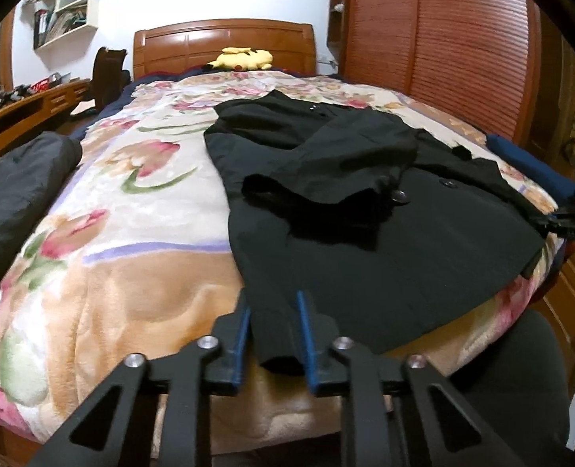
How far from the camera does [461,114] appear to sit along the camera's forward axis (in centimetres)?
71.2

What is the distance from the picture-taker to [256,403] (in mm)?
83

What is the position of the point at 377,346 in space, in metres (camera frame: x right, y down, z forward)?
(0.040, 0.049, 0.094)

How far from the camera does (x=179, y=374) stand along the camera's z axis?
0.189ft

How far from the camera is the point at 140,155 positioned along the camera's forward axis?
0.930 feet

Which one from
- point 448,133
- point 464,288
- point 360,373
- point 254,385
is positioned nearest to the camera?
point 360,373

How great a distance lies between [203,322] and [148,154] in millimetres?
280

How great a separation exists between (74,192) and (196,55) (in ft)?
5.013

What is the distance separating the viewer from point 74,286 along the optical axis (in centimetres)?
10.1

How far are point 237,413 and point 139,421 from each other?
46mm

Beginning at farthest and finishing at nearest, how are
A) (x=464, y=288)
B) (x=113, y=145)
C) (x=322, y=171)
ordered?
1. (x=113, y=145)
2. (x=322, y=171)
3. (x=464, y=288)

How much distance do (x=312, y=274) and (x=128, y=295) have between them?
0.315 ft

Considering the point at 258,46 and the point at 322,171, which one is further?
the point at 258,46

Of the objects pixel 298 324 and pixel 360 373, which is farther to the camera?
pixel 298 324

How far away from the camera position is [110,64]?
0.706 metres

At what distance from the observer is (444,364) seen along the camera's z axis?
9.9cm

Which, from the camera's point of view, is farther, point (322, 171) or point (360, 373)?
point (322, 171)

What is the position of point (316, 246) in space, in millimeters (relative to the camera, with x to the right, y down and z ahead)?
(17, 7, 140)

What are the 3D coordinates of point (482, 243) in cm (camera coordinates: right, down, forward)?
(14.8, 0.6, 14.2)

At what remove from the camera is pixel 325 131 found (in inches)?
11.93

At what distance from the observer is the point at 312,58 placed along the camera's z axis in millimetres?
1475

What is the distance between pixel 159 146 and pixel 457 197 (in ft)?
1.244

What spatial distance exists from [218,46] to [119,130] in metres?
1.317
